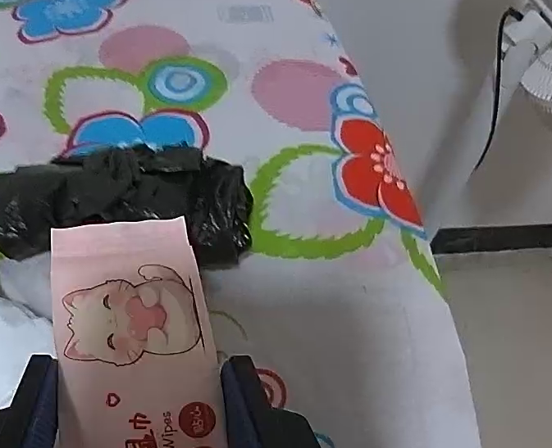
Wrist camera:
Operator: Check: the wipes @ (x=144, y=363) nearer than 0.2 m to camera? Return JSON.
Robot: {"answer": true}
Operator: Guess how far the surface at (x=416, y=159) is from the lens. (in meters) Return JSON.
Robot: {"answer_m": 0.848}
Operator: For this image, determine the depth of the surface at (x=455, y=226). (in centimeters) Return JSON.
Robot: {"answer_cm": 106.6}
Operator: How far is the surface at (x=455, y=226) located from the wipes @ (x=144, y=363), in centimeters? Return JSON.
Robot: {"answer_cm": 104.5}
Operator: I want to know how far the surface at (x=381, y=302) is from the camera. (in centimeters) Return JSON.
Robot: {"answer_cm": 19.2}
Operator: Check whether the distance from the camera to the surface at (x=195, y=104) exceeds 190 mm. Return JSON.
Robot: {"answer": true}
